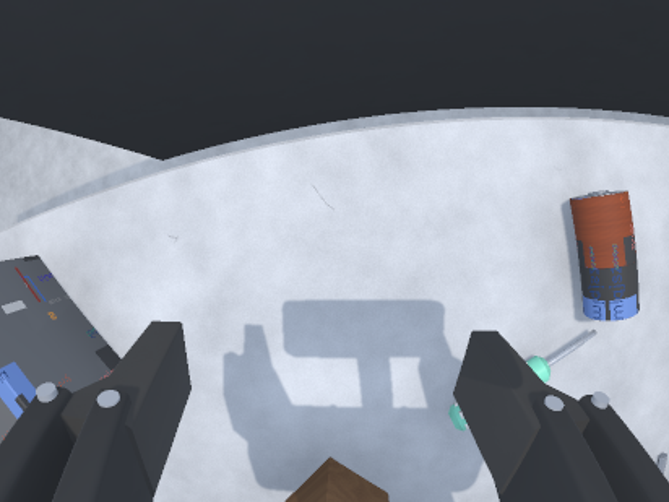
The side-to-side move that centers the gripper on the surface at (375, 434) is 3.4 centimetres to the right.
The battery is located 14.6 centimetres from the end effector's fingertips.
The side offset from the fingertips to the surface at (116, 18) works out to 21.2 centimetres to the left.
